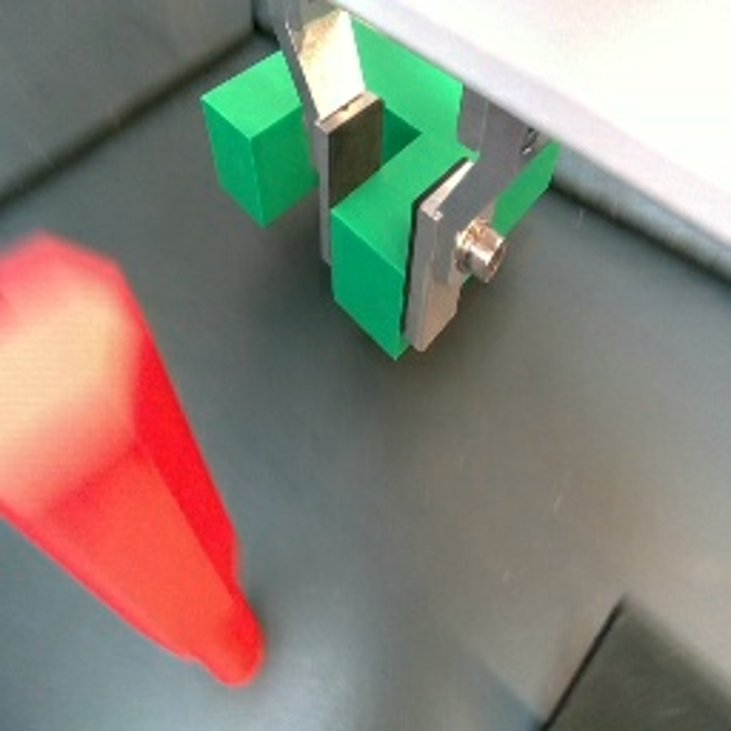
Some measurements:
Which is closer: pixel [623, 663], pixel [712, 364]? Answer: Pixel [623, 663].
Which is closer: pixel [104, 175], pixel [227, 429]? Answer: Pixel [227, 429].
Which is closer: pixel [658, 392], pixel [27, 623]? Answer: Pixel [27, 623].
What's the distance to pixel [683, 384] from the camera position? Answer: 6.7 in.
